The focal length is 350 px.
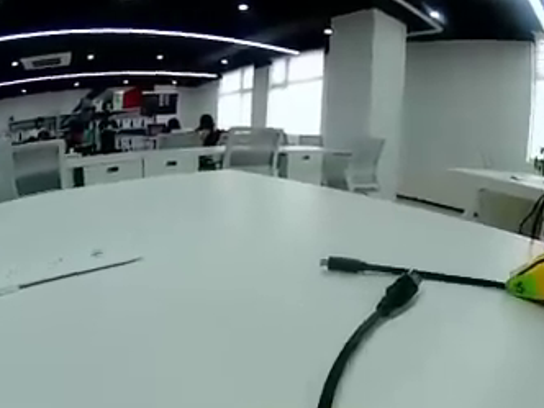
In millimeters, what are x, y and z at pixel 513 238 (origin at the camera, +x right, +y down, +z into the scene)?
(340, 38, 402)

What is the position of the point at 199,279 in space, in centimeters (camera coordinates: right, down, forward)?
(-5.9, 5.8, 26.6)

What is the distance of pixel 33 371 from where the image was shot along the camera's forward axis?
0.457ft

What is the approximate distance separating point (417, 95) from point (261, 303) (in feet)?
17.971

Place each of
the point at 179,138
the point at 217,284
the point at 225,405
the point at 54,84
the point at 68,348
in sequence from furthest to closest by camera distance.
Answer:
the point at 54,84 > the point at 179,138 > the point at 217,284 > the point at 68,348 > the point at 225,405

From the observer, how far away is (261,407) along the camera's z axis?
0.131 meters

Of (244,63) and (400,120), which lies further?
(244,63)

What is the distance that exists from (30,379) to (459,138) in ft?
17.026

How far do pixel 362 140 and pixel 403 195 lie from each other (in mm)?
2187

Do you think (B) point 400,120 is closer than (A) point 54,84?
Yes

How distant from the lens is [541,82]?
3.255 metres

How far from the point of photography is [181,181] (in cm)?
84.9

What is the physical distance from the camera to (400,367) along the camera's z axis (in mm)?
154

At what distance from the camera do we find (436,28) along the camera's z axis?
4159 mm

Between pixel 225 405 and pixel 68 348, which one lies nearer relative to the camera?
pixel 225 405

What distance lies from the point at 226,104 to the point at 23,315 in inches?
268.74

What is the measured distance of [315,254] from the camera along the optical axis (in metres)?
0.328

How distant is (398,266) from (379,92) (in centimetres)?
419.4

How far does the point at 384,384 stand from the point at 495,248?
1.023 feet

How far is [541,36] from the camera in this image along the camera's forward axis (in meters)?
3.102

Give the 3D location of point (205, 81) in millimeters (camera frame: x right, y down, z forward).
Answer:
(-1386, -2534, 6702)

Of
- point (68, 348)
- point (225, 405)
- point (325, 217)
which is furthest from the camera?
point (325, 217)

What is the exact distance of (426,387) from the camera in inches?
5.38
